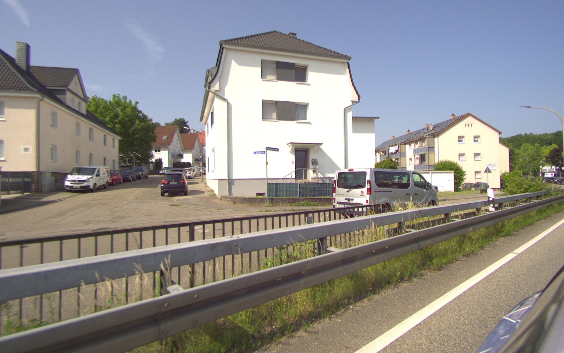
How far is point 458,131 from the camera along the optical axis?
4420 cm

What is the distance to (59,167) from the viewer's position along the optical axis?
24.9 metres

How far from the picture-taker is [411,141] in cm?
5366

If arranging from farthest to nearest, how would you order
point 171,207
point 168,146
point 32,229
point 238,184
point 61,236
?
point 168,146
point 238,184
point 171,207
point 32,229
point 61,236

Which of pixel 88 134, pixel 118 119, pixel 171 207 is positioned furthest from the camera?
pixel 118 119

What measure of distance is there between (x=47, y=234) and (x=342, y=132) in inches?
733

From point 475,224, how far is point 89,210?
1483 centimetres

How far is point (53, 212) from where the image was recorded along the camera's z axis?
43.8ft

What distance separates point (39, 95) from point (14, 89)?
1.44 metres

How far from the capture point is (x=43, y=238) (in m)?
8.58

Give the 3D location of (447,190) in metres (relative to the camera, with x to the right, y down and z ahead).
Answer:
(19.83, 1.95, 34.22)

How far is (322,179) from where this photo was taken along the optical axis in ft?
71.5

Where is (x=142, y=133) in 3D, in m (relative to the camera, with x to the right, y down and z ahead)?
(-24.50, -6.97, 52.67)

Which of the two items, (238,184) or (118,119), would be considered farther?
(118,119)

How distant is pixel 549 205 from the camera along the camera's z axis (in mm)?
11772

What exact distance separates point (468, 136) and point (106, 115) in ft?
192

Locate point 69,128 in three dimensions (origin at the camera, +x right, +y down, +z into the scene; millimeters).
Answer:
(-19186, -3970, 26840)

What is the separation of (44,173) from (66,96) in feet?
31.6

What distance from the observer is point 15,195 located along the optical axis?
19.7 m

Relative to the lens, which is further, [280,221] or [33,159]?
[33,159]

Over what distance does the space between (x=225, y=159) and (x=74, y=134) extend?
59.4 feet

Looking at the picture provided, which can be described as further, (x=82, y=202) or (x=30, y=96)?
(x=30, y=96)

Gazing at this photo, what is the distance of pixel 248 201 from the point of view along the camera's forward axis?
54.3 feet
